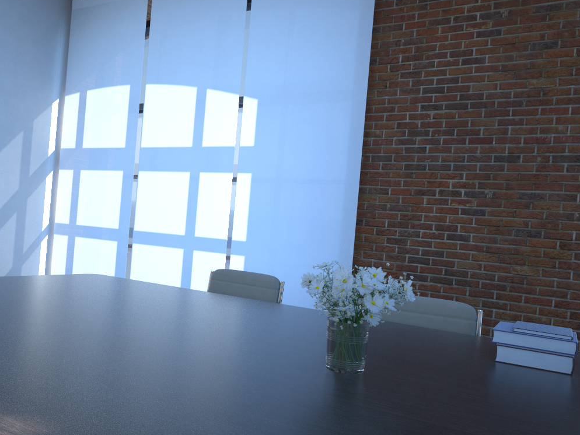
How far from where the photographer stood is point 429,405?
1170mm

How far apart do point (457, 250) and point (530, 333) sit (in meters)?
2.21

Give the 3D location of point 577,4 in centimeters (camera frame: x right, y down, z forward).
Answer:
(196, -145, 358)

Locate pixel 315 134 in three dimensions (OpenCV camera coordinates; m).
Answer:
(0.22, -0.70, 4.42)

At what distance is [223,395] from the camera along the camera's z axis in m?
1.12

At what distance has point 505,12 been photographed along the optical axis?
3.81 metres

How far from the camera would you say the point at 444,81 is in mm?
3994

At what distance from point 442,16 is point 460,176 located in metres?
1.26

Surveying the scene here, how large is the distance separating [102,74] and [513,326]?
17.4 ft

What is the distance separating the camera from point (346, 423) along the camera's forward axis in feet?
3.32

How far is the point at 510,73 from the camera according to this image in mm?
3765

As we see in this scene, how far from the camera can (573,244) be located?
349cm

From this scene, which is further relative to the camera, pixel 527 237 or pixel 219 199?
pixel 219 199

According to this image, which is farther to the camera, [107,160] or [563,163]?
[107,160]

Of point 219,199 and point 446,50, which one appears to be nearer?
point 446,50

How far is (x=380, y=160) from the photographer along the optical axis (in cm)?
421

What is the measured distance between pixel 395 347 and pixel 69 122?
5.35 meters

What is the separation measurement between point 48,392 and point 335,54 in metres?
3.85

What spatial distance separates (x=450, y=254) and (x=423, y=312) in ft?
5.08

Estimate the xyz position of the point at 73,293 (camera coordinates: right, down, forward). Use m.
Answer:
(-1.02, 0.36, 2.42)

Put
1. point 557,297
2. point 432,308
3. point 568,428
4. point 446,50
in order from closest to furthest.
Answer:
1. point 568,428
2. point 432,308
3. point 557,297
4. point 446,50

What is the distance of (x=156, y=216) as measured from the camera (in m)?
5.25

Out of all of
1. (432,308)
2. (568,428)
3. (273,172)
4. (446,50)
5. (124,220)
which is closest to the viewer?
(568,428)
